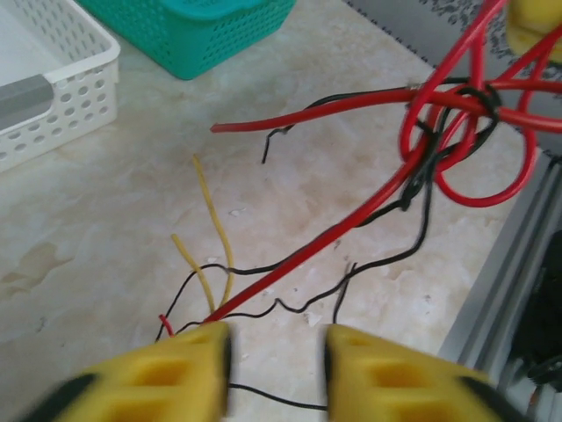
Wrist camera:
**Question:** What's the distance from the claw tips to the teal basket @ (188, 35)?
1) 2.8 in
2) 5.8 in
3) 1.3 in
4) 12.2 in
**Answer:** 4) 12.2 in

**Question:** What planar move lines the claw up with the white basket @ (51, 40), no forward motion?
1) 8.9 in right, 3.1 in up
2) 8.9 in left, 3.1 in down
3) 8.9 in left, 3.1 in up
4) 8.9 in right, 3.1 in down
**Answer:** 3) 8.9 in left, 3.1 in up

**Question:** Along the tool's pointing axis, how far past the tip is the white basket @ (51, 40)?
1) 26.3 in
2) 12.2 in
**Answer:** 2) 12.2 in

